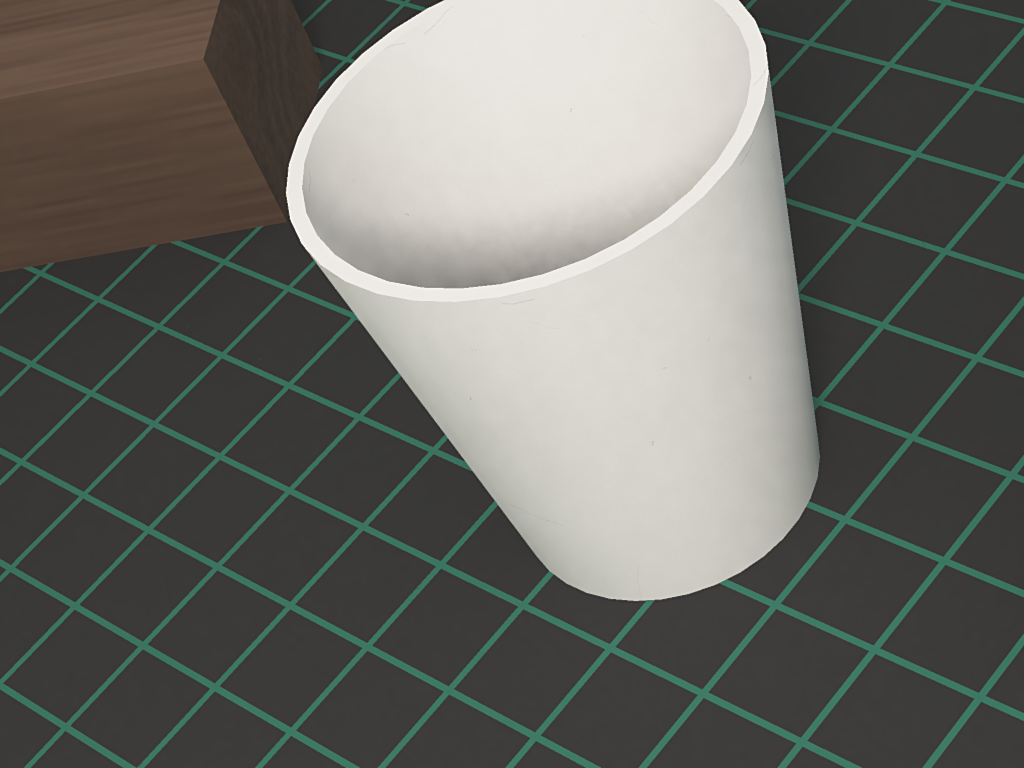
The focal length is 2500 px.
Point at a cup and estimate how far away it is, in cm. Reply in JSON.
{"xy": [615, 351], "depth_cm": 42.0}
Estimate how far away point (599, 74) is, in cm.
47.5
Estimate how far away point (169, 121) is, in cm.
57.7
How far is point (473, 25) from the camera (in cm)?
46.9
